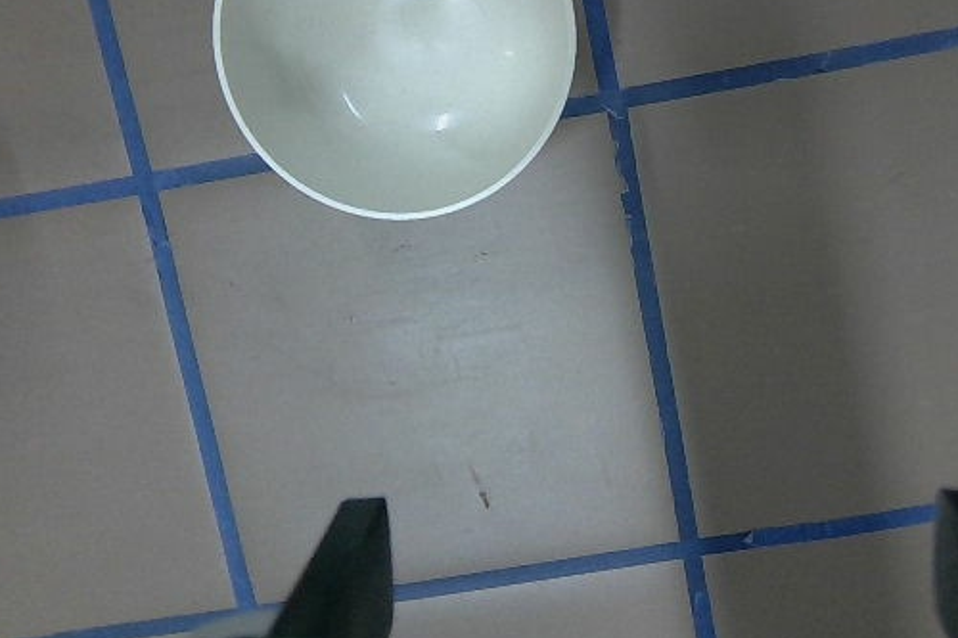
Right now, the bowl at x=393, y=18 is 32.6 centimeters from the gripper tips.
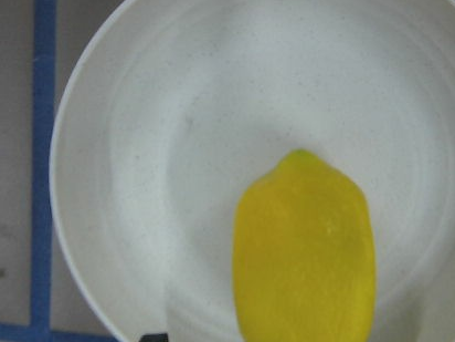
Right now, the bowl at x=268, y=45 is 12.3 centimeters from the gripper tips.
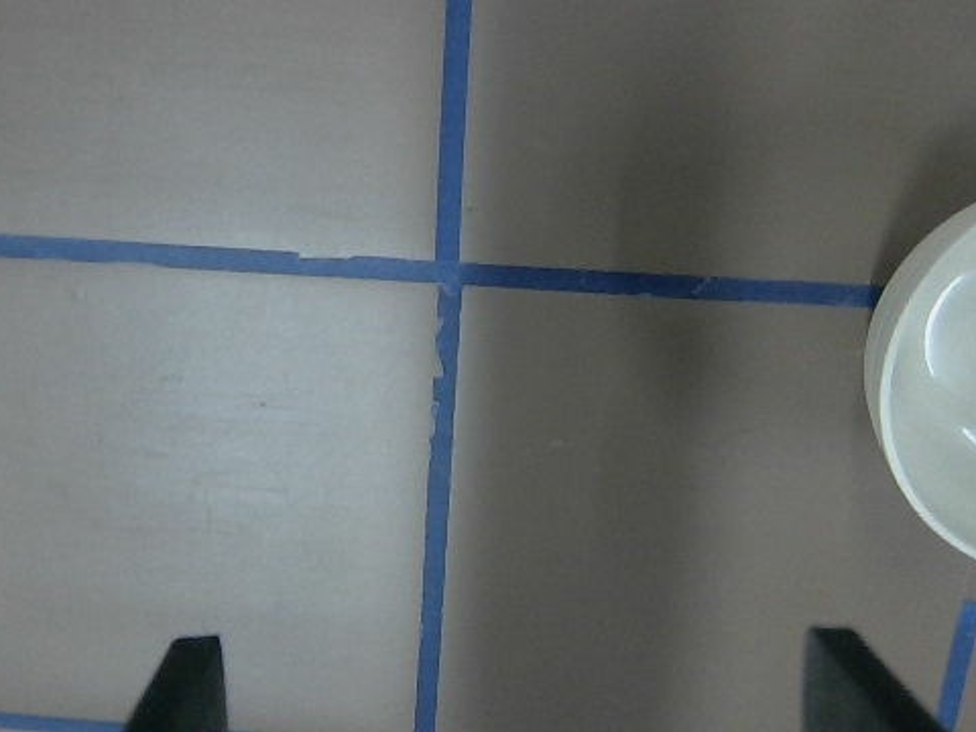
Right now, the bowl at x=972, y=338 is 31.5 centimeters from the gripper tips.
